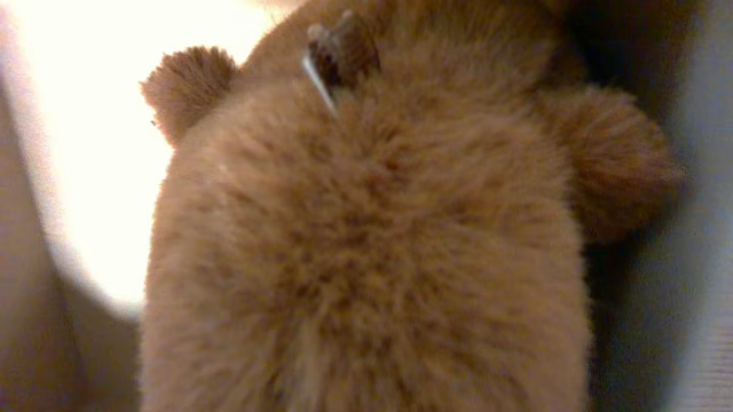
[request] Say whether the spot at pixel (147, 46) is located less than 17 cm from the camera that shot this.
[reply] yes
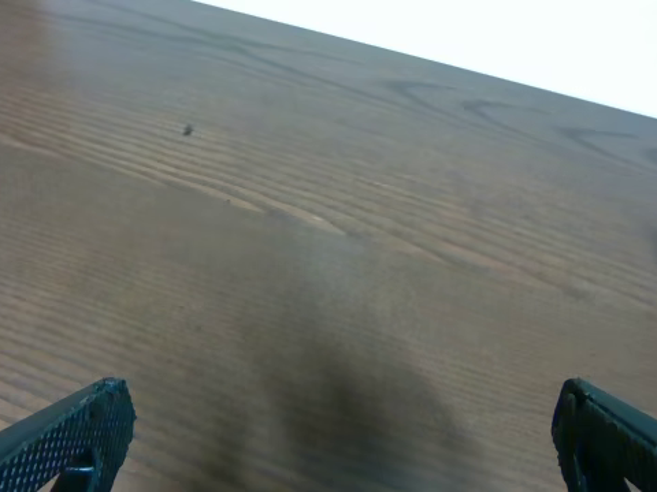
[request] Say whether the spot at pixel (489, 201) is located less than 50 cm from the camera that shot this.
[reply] yes
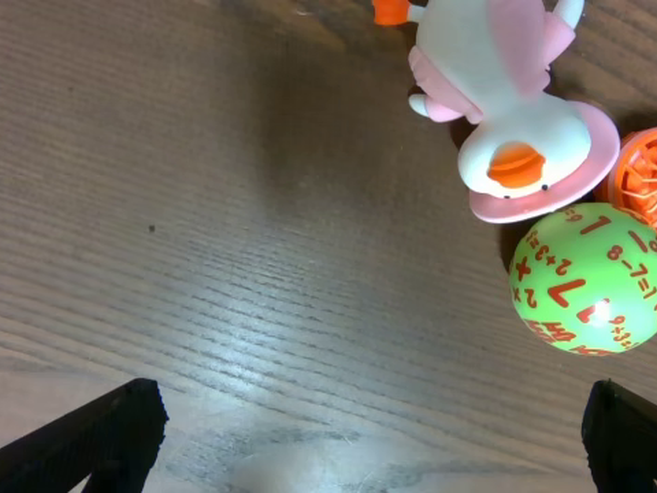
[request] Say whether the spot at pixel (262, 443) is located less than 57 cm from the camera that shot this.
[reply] yes
